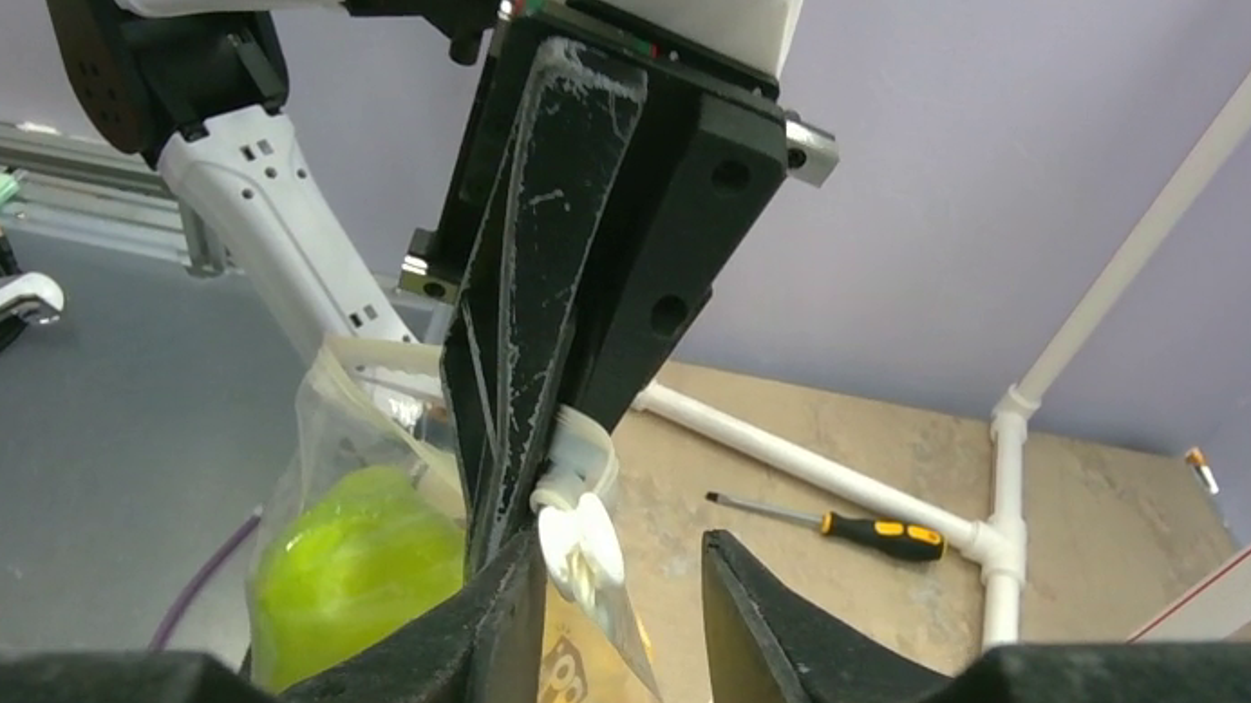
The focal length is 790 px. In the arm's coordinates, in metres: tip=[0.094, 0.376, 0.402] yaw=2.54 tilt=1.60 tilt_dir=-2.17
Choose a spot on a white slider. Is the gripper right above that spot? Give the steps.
White slider: at (579, 532)
Where the gripper would land: below the picture
Error right in the picture ≈ -0.010 m
Error up in the picture ≈ -0.010 m, ignoring height (the point only appears above the landing spot because of the viewpoint)
Picture right, in the arm's axes = (cos(yaw), sin(yaw)) = (cos(2.54), sin(2.54)) = (-0.824, 0.566)
Picture up, in the arm's axes = (-sin(yaw), cos(yaw)) = (-0.566, -0.824)
Move = error right * picture right + error up * picture up = -0.010 * (-0.824, 0.566) + (-0.010) * (-0.566, -0.824) = (0.014, 0.003) m
New position = tip + move = (0.094, 0.376) + (0.014, 0.003) = (0.108, 0.379) m
Length of the move = sqrt(0.014^2 + 0.003^2) = 0.014 m
Lined up (within 0.02 m)? 0.014 < 0.02, so yes
